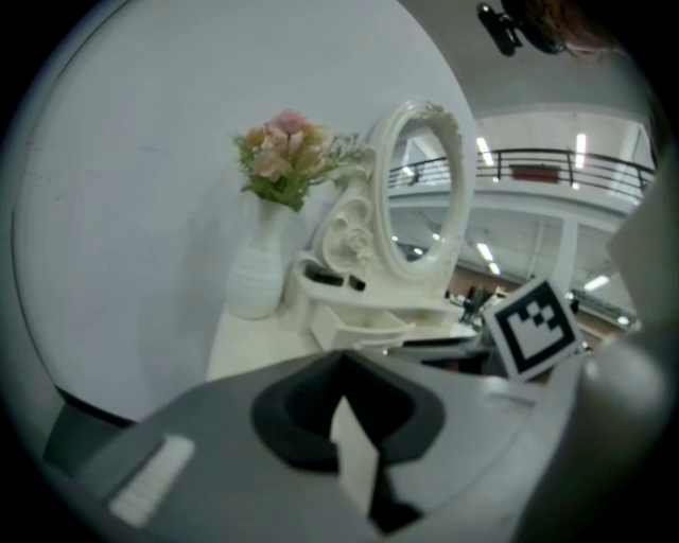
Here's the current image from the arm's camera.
> Which is the closer of the two, the spot at pixel x=372, y=284 or the spot at pixel x=257, y=304?
the spot at pixel x=257, y=304
> Tell me: the spot at pixel x=303, y=246 or the spot at pixel x=282, y=345, which is nearer the camera?
the spot at pixel x=282, y=345
> Distance from camera: which is greater, the spot at pixel x=334, y=252 or the spot at pixel x=467, y=152?
the spot at pixel x=467, y=152
> What's the camera depth reading for the spot at pixel x=313, y=401?
6.6 cm
